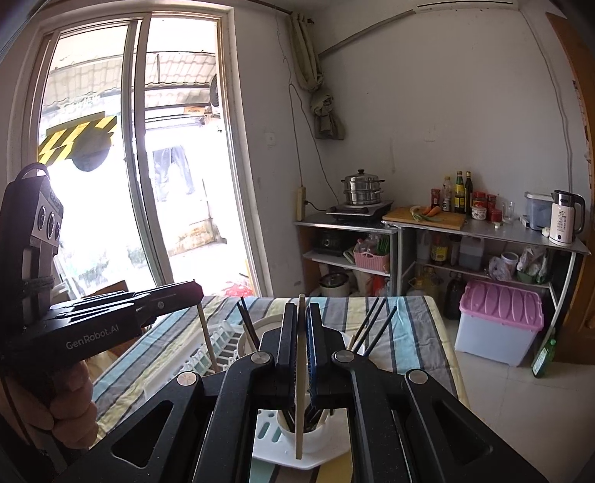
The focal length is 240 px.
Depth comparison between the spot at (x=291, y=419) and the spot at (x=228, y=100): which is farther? the spot at (x=228, y=100)
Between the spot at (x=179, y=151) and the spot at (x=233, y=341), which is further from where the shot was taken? the spot at (x=179, y=151)
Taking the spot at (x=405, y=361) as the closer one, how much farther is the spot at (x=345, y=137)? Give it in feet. roughly 4.4 ft
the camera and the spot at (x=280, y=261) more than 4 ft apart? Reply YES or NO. YES
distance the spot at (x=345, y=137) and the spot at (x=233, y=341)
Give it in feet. roughly 5.5 ft
